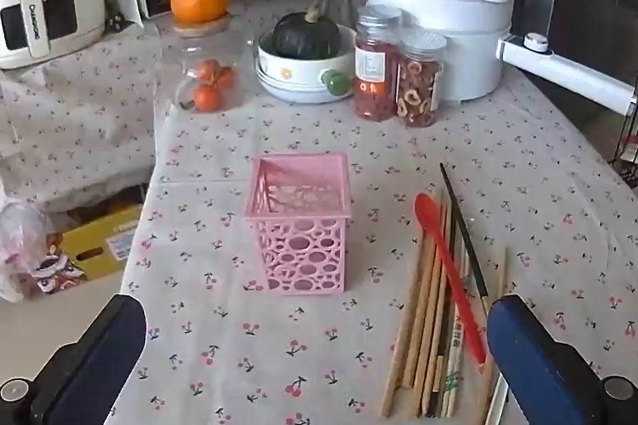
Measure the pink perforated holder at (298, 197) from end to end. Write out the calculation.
Actual span ≈ 12.1 cm
Endpoints: (297, 154), (297, 294)
Apparent span = 294 - 154 = 140 px
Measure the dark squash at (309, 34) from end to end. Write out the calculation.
Actual span ≈ 9.7 cm
Endpoints: (272, 34), (340, 34)
Apparent span = 340 - 272 = 68 px
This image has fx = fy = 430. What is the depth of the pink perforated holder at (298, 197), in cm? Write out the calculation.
Depth = focal length · actual span / apparent span = 430 · 12.1 / 140 = 37.2 cm
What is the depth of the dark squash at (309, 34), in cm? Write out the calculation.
Depth = focal length · actual span / apparent span = 430 · 9.7 / 68 = 61.3 cm
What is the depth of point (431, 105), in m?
0.544
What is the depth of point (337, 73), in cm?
53.6
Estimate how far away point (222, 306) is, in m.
0.354
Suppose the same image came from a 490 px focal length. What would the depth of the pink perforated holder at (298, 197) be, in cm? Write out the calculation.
Depth = focal length · actual span / apparent span = 490 · 12.1 / 140 = 42.4 cm
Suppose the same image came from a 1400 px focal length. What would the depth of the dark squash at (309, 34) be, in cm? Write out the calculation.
Depth = focal length · actual span / apparent span = 1400 · 9.7 / 68 = 199.7 cm
